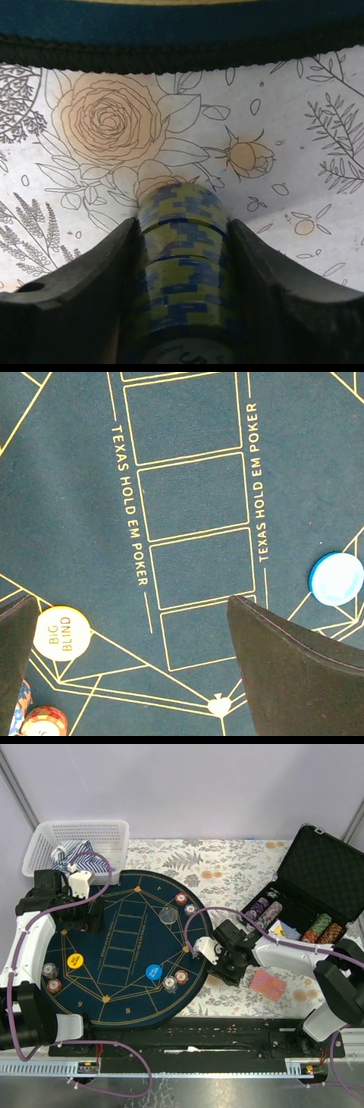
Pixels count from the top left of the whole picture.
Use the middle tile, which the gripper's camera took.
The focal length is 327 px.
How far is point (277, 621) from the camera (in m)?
0.108
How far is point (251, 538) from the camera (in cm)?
28.3
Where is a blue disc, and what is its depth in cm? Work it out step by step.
Location: (336, 578)
Edges: (323, 604), (349, 553)
Apparent span = √((349 - 323)² + (604 - 553)²) = 57 px
Actual span ≈ 5.1 cm
Distance = focal length × actual span / apparent span = 327 × 5.1 / 57 = 29.3 cm
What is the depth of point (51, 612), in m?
0.278
